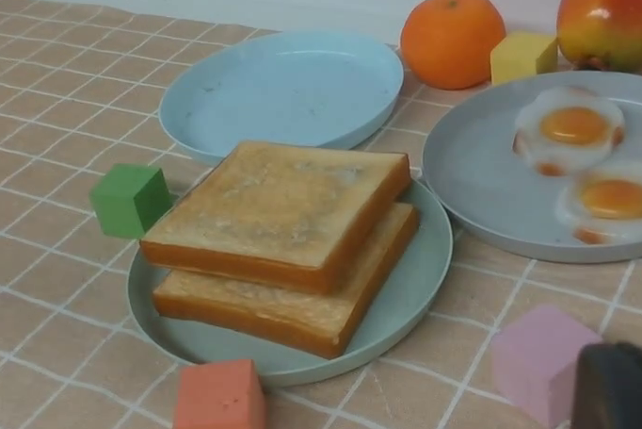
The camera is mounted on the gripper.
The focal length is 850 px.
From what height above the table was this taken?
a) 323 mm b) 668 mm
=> a
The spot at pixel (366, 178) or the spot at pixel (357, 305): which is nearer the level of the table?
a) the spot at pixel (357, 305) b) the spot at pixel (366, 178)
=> a
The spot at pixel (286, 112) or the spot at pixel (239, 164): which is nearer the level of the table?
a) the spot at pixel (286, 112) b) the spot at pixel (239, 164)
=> a
